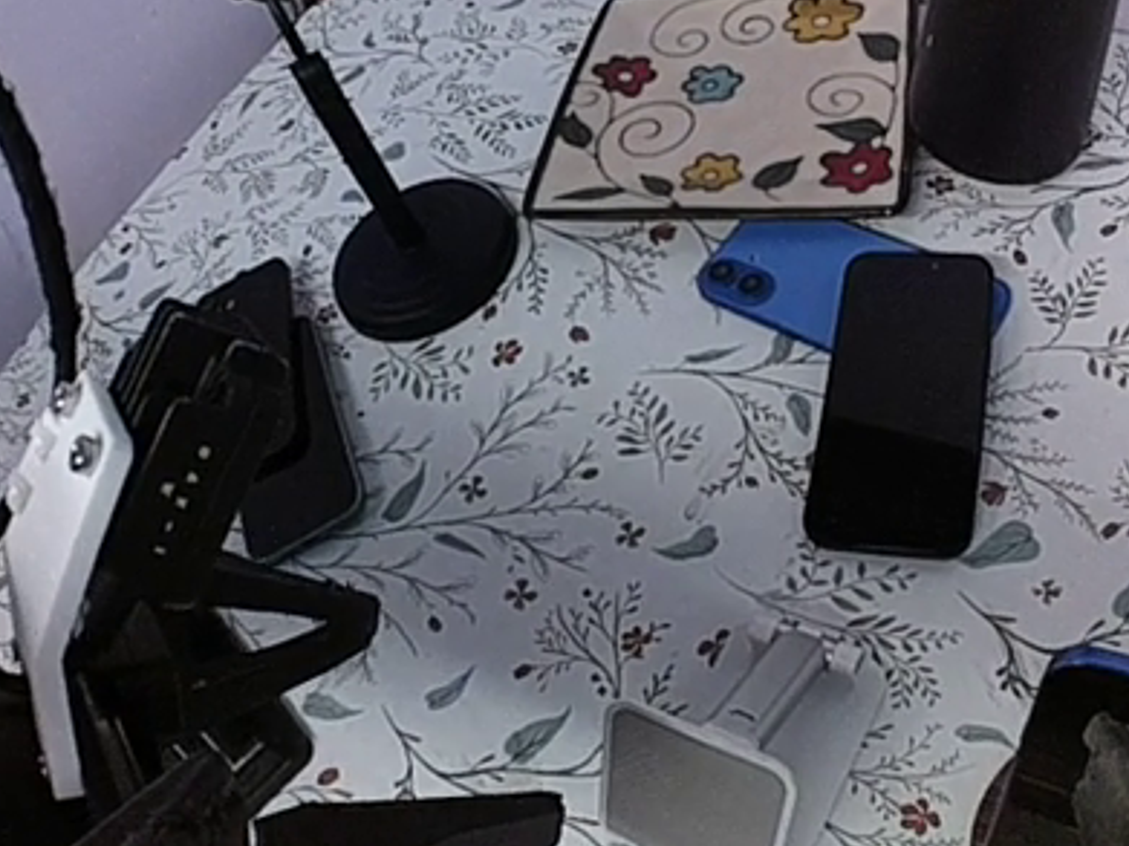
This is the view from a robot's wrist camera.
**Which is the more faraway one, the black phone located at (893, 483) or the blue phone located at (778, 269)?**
the blue phone

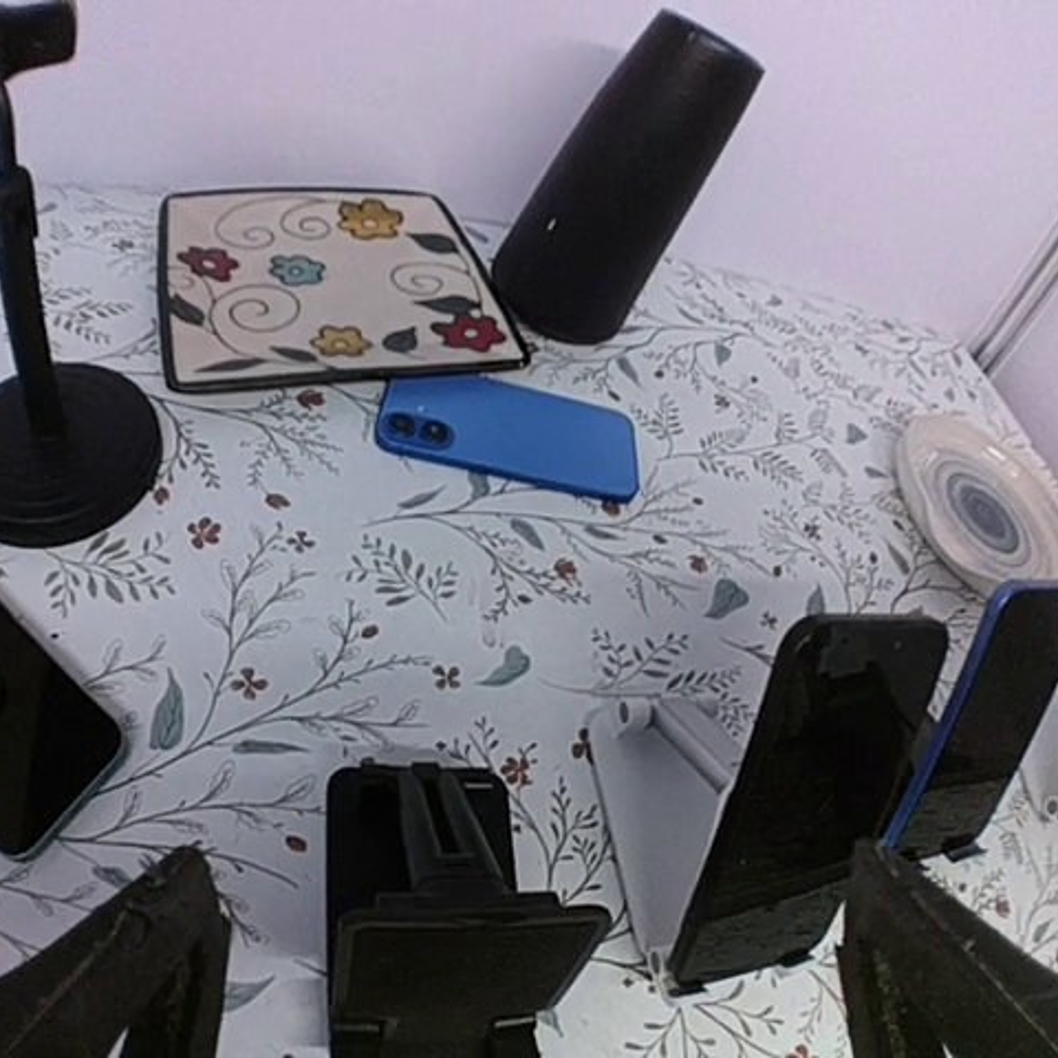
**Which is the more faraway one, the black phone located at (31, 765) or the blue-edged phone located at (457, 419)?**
the blue-edged phone

